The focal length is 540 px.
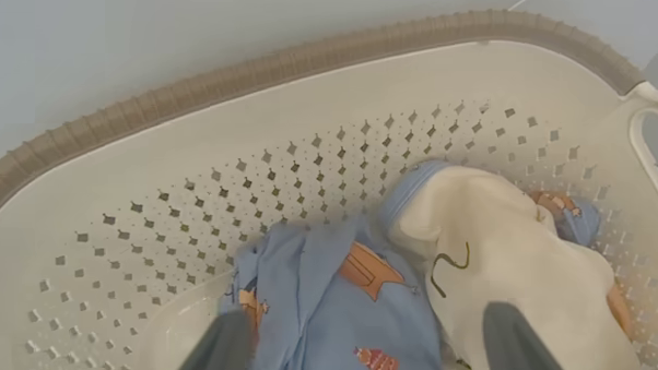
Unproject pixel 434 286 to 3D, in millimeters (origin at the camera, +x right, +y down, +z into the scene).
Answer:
(50, 48, 248)

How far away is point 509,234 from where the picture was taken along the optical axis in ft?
0.735

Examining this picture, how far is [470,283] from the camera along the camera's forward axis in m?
0.227

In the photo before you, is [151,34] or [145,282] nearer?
[151,34]

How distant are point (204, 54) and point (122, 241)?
9.6 centimetres

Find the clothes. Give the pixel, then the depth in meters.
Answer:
(386, 358), 0.225 meters

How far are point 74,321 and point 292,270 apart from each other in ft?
0.319

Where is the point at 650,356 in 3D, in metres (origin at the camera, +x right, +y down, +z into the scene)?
(0.147, 0.078, 0.226)

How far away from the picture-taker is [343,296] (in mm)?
243

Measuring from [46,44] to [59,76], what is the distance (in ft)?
0.058

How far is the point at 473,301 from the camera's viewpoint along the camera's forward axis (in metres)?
0.226

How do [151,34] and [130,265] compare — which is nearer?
[151,34]

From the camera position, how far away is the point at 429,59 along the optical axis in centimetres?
23.5

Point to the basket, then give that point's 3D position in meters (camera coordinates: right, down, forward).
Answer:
(232,79), at (-0.039, -0.043, 0.226)

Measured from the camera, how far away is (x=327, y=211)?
0.969ft

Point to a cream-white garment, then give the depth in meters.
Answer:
(516, 271), 0.213 meters

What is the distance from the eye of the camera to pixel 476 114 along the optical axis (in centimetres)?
26.0

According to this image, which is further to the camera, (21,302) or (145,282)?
(145,282)

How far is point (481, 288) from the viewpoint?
22.2cm

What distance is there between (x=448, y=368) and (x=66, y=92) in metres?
0.198
